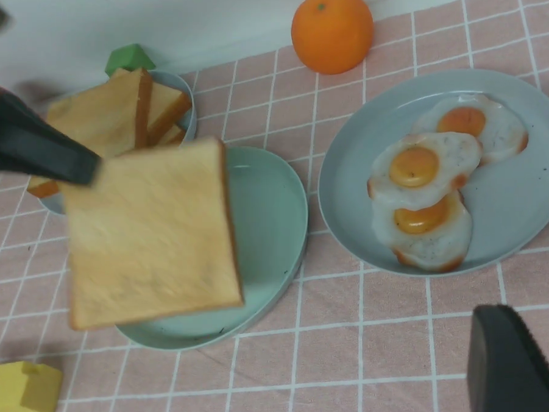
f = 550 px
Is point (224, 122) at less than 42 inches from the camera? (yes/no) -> Yes
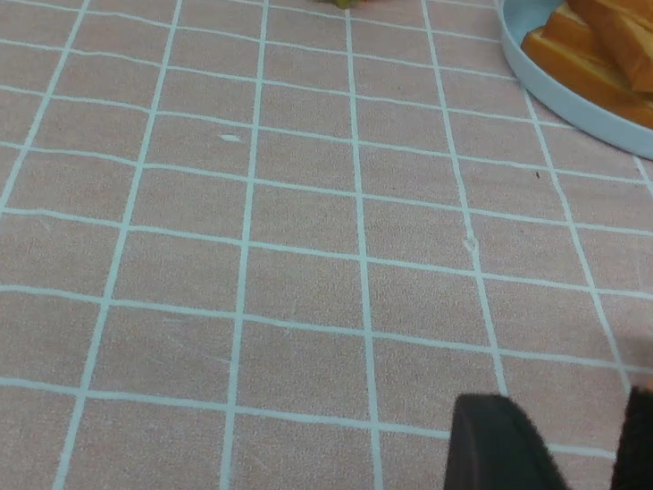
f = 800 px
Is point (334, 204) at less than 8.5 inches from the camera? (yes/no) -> No
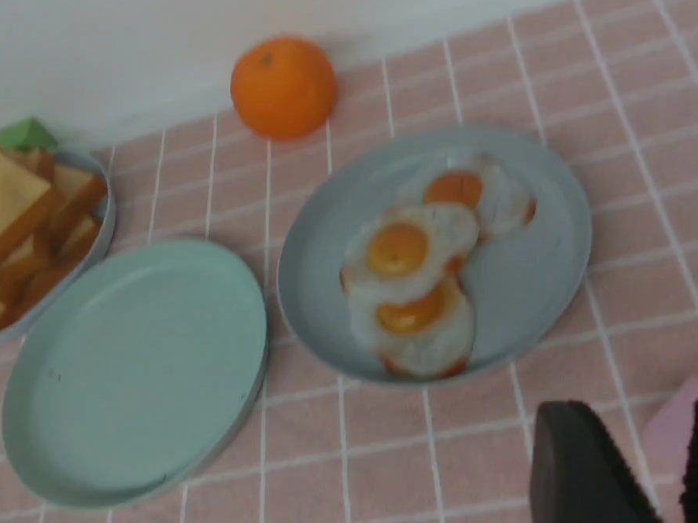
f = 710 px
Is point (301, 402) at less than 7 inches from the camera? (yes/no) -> No
